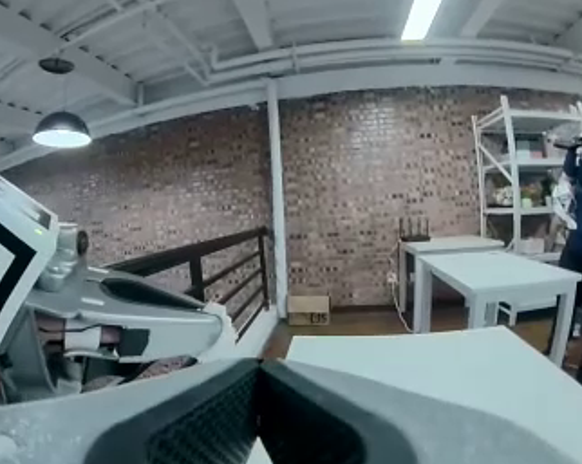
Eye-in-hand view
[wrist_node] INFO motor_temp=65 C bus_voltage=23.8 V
<question>How far back from the lens is point (328, 172), in meters? Round it.</question>
<answer>2.8 m</answer>
<question>Which sits further from the lens, point (434, 111) or the table near (494, 381)?</question>
<answer>Point (434, 111)</answer>
<question>What's the distance from my viewpoint to point (93, 179), in meters? Round it.</question>
<answer>3.2 m</answer>
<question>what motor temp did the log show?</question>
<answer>65 C</answer>
<question>Determine the distance from point (328, 4) to the table near (494, 381). Give it in meters. Round it.</question>
<answer>2.9 m</answer>
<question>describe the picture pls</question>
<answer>It's a wide-angle view of an indoor workspace with a brick wall and white furniture, seen past a gripper in the foreground.</answer>
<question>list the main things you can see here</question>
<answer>White tables, a white shelving unit, a cardboard box, a dark railing, a hanging lamp, a brick wall, a person at the right edge, and gripper parts up close.</answer>
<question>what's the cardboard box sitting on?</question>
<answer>The floor, by the brick wall</answer>
